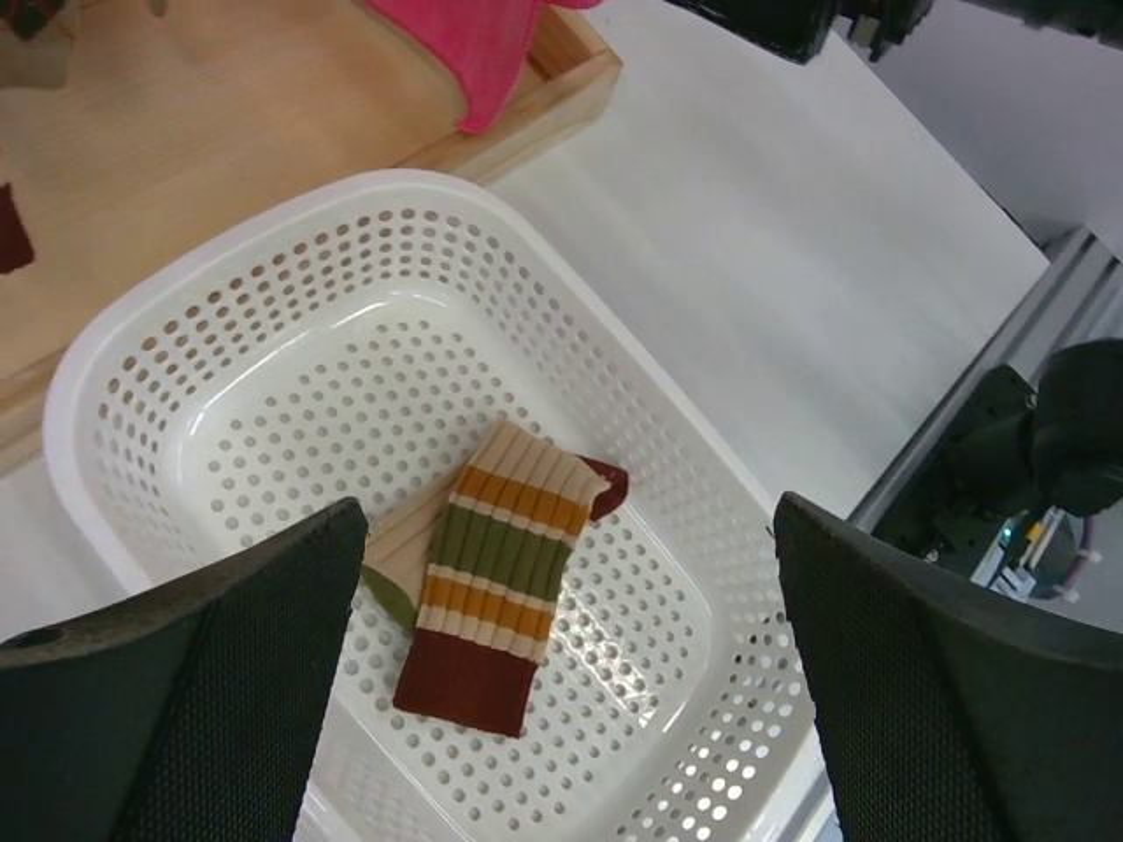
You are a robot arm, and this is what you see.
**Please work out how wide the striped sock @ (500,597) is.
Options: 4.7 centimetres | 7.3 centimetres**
7.3 centimetres

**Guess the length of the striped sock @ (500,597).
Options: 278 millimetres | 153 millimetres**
153 millimetres

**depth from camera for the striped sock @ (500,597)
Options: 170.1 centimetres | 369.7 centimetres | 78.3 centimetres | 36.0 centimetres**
36.0 centimetres

